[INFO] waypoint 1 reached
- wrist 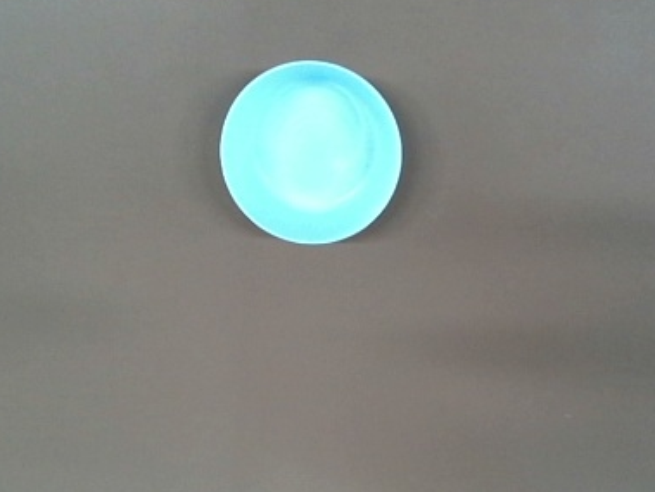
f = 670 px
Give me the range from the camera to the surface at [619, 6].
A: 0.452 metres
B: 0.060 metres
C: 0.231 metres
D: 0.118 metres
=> A
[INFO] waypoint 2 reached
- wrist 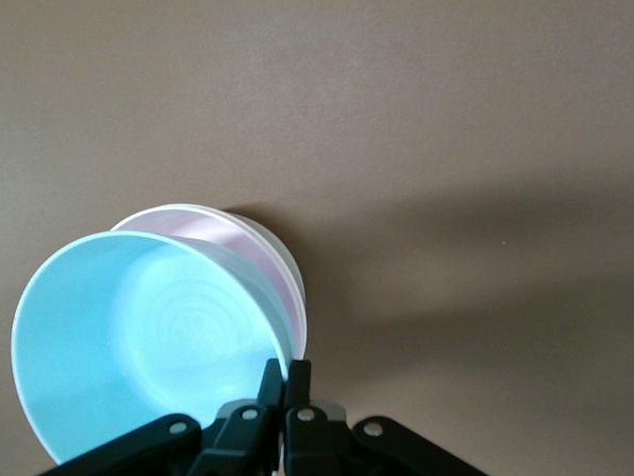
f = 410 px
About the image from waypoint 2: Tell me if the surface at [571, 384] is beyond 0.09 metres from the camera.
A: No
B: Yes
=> B
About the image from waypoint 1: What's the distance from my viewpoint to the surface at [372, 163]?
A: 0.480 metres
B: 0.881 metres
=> A
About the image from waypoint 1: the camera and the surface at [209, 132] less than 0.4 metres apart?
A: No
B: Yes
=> A
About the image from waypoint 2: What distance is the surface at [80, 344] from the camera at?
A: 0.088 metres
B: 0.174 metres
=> B
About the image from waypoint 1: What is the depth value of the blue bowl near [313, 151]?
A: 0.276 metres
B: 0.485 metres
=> B
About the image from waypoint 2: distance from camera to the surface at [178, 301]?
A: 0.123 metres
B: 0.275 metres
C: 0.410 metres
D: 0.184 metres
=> D
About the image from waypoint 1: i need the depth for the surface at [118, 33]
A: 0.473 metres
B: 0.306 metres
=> A
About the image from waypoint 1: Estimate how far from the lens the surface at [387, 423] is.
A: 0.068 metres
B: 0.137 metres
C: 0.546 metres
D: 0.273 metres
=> C
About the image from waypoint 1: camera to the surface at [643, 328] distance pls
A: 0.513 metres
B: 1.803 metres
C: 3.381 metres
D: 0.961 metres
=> A
